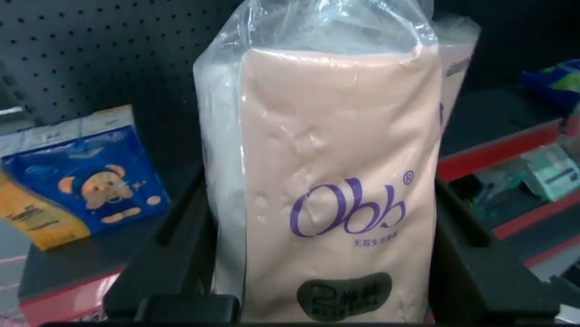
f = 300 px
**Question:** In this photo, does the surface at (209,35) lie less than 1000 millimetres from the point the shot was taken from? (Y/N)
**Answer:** Y

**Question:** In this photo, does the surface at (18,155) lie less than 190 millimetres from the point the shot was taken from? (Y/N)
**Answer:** N

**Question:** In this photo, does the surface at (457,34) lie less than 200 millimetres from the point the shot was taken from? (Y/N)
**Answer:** N

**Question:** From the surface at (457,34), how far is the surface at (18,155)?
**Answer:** Around 474 millimetres

